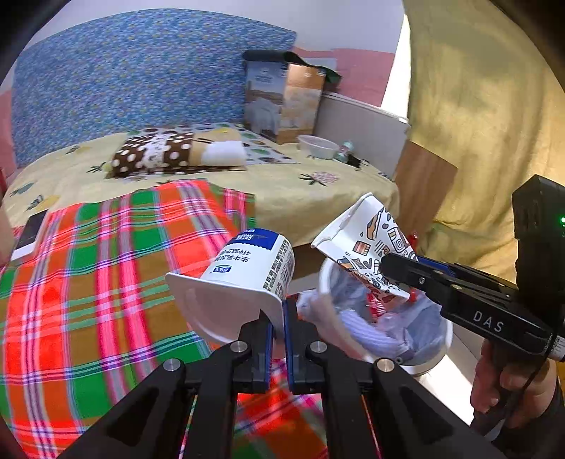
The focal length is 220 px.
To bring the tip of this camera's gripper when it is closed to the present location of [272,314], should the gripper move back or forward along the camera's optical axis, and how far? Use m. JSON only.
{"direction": "back", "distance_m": 0.030}

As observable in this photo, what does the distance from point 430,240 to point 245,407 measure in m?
1.103

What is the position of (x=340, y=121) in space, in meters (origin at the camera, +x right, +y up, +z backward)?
(0.359, 0.755, -1.106)

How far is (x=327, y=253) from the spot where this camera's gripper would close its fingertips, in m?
0.045

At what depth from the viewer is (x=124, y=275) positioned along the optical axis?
21.5 centimetres

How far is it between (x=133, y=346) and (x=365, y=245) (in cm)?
22.9

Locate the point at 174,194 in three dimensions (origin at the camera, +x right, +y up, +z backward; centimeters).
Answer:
(-19.4, 9.9, -35.7)

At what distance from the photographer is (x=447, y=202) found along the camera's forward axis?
79.7 centimetres

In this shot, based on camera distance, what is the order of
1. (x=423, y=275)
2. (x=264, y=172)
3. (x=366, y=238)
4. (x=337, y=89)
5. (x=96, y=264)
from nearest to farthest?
1. (x=423, y=275)
2. (x=366, y=238)
3. (x=96, y=264)
4. (x=264, y=172)
5. (x=337, y=89)

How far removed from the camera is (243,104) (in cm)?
120.1

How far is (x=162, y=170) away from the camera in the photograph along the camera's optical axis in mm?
606

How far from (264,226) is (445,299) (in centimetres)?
54.7

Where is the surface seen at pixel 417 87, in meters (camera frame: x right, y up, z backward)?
(0.686, 0.807, -0.699)

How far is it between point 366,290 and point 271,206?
0.345m

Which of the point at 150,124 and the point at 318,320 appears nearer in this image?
the point at 318,320

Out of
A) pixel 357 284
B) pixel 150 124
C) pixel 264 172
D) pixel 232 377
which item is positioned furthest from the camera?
pixel 150 124

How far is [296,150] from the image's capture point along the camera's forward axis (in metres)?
1.064

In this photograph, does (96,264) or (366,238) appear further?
(96,264)

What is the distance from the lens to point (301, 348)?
8.0 cm

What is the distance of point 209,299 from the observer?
111 millimetres

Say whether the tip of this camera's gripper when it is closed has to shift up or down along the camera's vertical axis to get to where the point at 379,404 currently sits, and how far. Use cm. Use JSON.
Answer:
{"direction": "down", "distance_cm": 1.7}

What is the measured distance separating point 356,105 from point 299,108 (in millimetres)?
328

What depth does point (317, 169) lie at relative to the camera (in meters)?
0.883

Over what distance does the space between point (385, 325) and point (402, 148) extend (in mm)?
921

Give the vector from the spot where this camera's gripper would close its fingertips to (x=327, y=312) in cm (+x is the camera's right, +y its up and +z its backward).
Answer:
(5.5, -4.1, -11.5)

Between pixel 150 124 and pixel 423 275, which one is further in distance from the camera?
pixel 150 124

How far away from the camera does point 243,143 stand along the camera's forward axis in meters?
1.013
